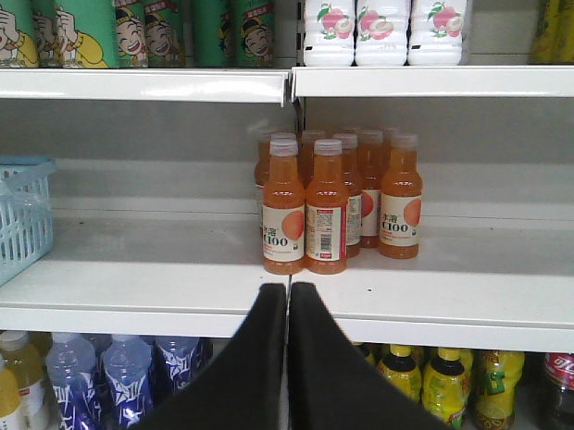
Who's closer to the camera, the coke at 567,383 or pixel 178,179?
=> The coke at 567,383 sits closer.
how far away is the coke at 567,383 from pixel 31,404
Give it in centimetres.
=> approx 85 cm
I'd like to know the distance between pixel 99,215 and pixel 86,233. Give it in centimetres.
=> About 9 cm, straight-line.
